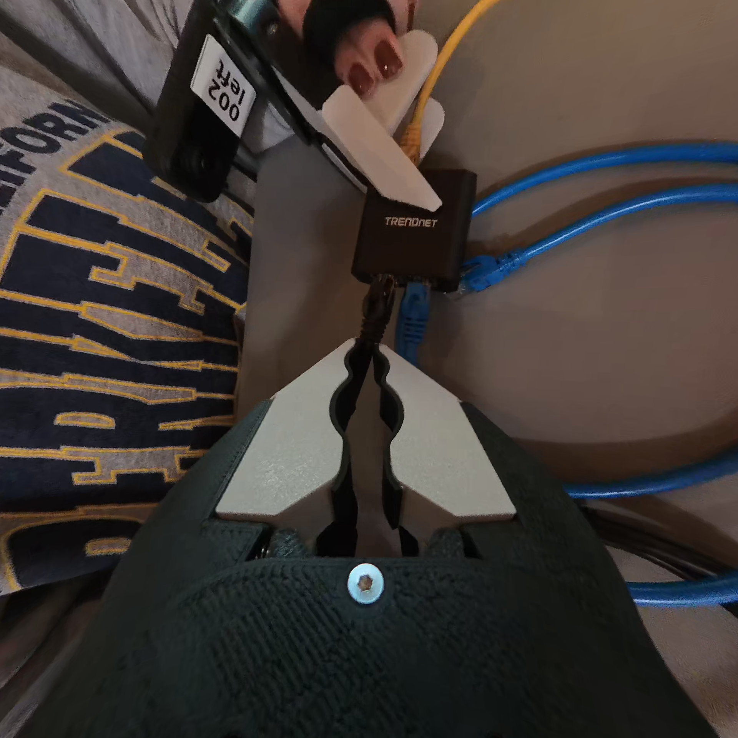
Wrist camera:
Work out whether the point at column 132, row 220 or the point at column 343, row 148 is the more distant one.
The point at column 132, row 220, it's more distant.
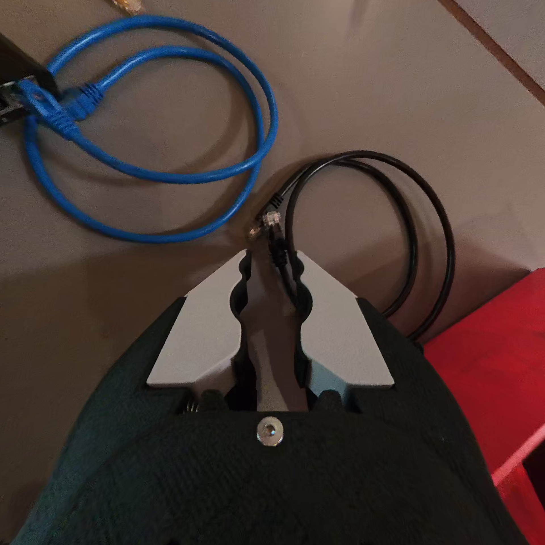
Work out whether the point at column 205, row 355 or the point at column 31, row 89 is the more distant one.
The point at column 31, row 89, it's more distant.
